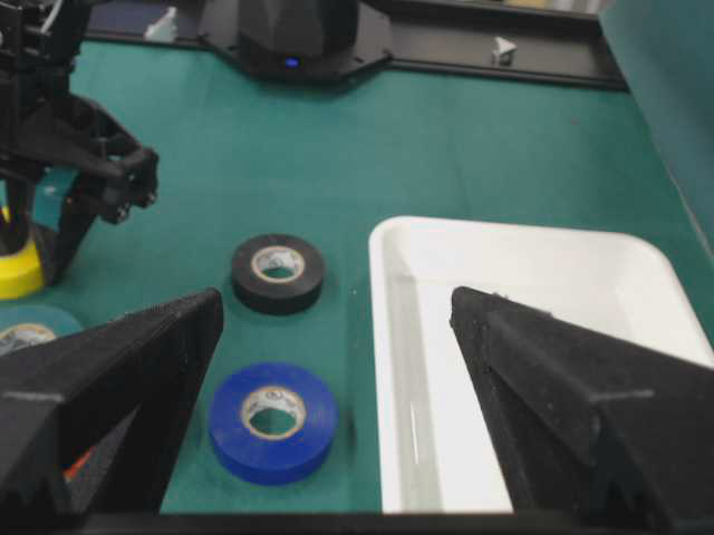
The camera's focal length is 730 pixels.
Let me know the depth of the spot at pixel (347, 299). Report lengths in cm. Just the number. 51.5
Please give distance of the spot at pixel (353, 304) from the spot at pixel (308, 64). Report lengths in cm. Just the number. 31.3
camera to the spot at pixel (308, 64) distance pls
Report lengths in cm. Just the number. 71.8
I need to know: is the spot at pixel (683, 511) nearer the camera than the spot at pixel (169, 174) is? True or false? True
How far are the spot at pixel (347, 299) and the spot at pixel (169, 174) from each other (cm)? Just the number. 19.3
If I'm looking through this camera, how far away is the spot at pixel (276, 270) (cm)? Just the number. 52.2
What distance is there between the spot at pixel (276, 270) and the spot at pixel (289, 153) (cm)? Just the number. 15.4
